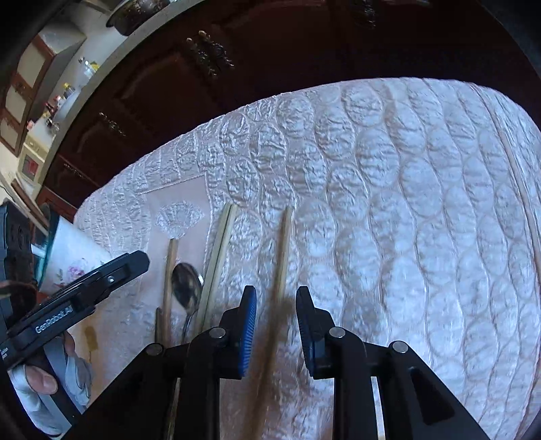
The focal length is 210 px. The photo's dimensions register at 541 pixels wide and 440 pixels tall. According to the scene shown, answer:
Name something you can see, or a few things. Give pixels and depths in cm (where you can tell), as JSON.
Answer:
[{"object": "floral utensil holder", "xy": [74, 261]}, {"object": "single chopstick", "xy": [282, 257], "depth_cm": 15.1}, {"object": "metal spoon", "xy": [184, 288], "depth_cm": 16.1}]

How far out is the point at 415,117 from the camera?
0.373 ft

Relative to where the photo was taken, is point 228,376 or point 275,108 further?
point 275,108

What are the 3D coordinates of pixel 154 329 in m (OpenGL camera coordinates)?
(-0.118, -0.088, -0.170)

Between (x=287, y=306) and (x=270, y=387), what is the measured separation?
59mm

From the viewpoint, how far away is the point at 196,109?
51.6 cm

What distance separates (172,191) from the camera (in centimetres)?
20.2

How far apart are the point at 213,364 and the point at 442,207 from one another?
0.540ft

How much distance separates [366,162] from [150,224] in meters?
0.237

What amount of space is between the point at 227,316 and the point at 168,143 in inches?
8.11

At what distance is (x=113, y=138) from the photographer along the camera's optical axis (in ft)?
1.762

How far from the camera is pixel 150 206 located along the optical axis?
0.220 m

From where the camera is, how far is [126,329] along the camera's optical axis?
185 mm

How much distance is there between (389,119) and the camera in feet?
0.402

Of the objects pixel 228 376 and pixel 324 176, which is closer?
pixel 228 376

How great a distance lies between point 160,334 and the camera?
164 mm

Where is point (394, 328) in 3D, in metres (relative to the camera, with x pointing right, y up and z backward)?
(0.075, -0.054, -0.104)

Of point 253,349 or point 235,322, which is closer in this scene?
point 235,322
